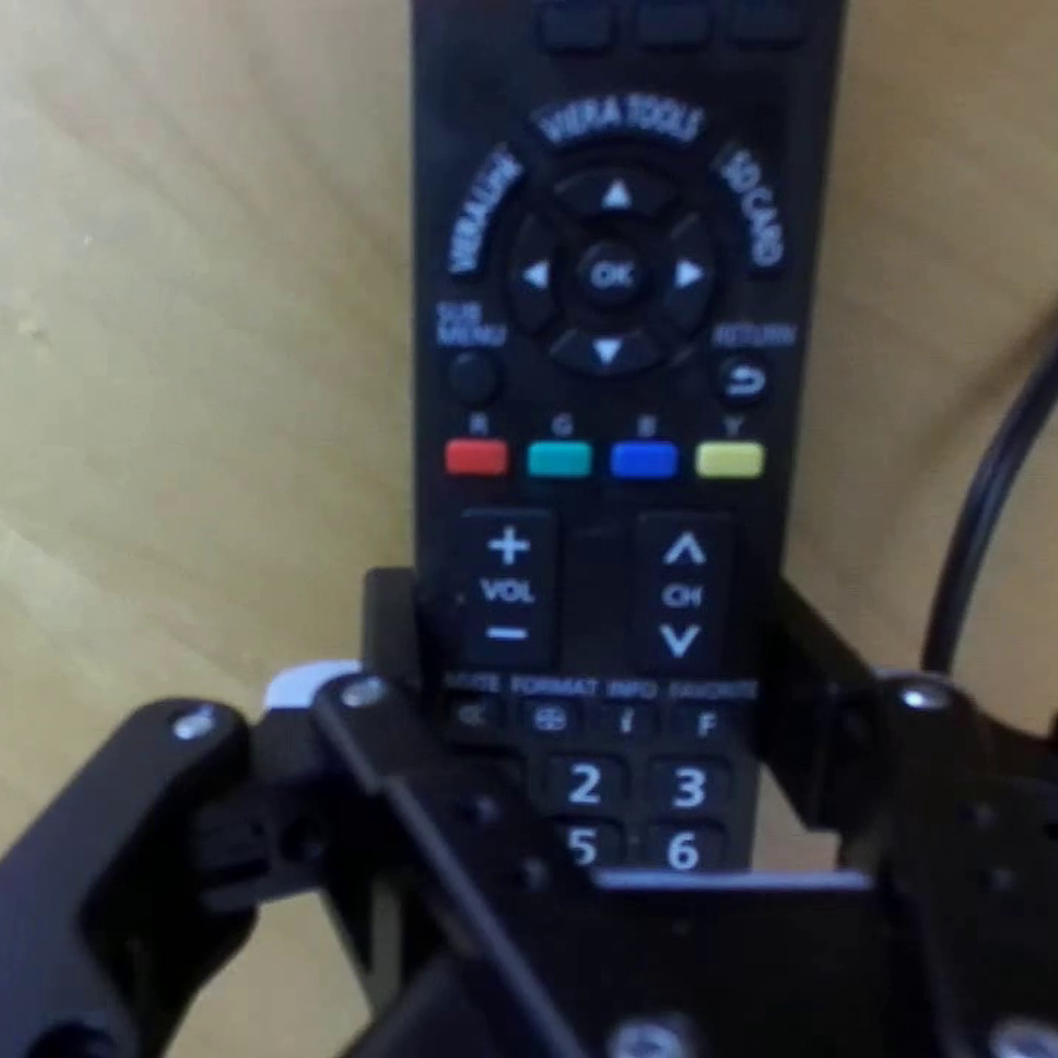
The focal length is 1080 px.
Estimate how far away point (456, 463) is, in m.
0.14
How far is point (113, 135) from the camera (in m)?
0.16
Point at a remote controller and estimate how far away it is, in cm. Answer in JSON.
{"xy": [617, 115], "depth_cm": 12.2}
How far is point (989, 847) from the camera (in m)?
0.09
